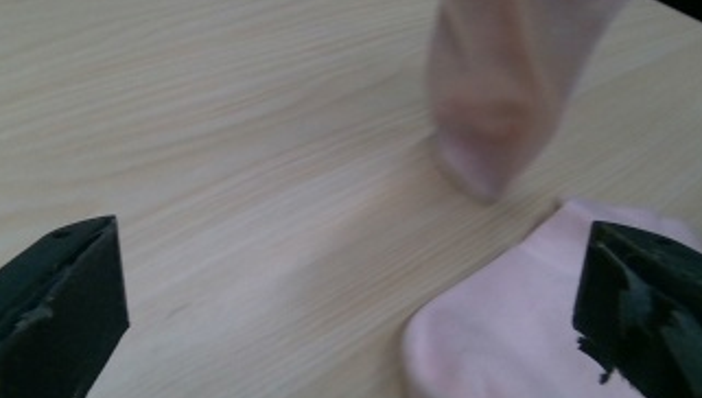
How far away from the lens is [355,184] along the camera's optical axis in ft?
0.715

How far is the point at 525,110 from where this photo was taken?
0.660 ft

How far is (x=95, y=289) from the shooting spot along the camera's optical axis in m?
0.074

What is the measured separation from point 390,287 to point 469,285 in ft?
0.108

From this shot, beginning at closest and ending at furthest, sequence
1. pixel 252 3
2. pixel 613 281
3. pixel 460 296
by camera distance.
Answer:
pixel 613 281, pixel 460 296, pixel 252 3

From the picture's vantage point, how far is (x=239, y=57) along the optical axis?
0.269 metres

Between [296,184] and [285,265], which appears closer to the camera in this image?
[285,265]

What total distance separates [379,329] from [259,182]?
0.269ft

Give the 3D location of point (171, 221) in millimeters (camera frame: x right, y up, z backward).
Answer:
(-72, -9, -183)

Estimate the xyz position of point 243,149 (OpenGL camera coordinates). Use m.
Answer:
(-0.050, 0.023, -0.218)

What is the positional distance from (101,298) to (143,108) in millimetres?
170

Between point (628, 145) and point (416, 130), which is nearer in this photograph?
point (416, 130)

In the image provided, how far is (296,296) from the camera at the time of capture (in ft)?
0.566

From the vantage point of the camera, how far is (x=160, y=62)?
9.87 inches

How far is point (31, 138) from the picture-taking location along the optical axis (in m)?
0.196

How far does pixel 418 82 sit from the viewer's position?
288 millimetres

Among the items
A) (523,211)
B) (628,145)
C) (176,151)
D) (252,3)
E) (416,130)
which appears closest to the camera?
(176,151)

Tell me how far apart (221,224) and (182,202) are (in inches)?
0.78

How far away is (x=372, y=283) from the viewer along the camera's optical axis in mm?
184

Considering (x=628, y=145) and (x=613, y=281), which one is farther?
(x=628, y=145)

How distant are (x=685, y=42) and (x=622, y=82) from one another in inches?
4.56

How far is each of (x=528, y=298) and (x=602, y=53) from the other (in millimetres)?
250

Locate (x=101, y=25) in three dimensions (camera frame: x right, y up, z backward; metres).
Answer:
(-0.144, 0.101, -0.264)
